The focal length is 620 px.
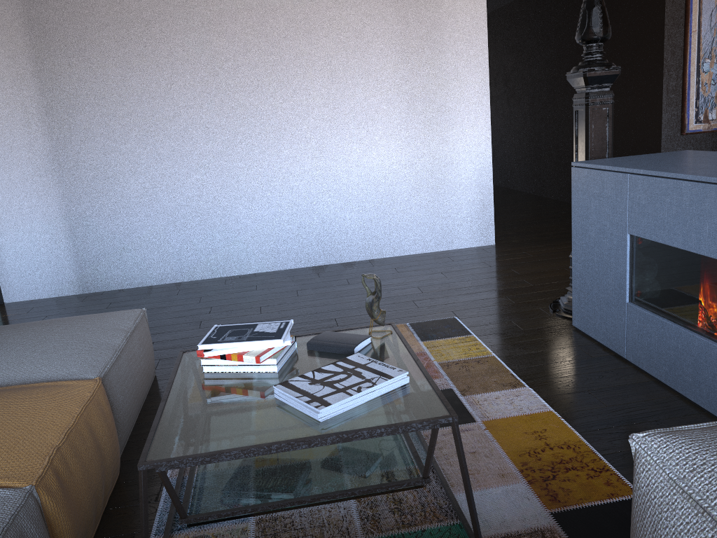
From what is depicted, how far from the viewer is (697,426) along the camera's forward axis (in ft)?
3.05

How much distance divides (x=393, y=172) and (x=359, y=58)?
91cm

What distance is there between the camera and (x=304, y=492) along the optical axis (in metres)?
1.62

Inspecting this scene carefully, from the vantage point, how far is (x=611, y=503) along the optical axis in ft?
5.79

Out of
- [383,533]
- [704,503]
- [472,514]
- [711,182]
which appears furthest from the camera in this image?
[711,182]

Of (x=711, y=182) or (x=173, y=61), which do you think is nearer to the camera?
(x=711, y=182)

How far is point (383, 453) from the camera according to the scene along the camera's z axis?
1.78 metres

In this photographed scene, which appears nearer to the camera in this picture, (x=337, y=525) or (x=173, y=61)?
(x=337, y=525)

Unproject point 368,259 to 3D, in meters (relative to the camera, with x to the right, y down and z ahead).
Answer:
(0.08, -0.11, 5.14)

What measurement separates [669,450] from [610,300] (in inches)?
80.2

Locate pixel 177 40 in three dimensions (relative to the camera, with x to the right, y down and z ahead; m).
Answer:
(-1.33, -1.70, 4.55)

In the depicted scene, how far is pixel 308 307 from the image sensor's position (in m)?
3.94

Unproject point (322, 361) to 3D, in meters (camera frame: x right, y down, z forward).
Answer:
(-0.11, 0.28, 1.93)

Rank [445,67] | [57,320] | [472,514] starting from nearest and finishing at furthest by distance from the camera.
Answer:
[472,514] → [57,320] → [445,67]

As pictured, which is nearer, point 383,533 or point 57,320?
point 383,533

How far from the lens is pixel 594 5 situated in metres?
3.03

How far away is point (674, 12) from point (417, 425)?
4980 mm

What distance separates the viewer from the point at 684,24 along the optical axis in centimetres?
509

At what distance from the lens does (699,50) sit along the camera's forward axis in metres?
5.10

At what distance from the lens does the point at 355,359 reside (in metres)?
1.84

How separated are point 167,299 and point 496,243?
2.72m

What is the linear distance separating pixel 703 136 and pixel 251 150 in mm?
3841

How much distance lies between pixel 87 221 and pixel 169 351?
190cm
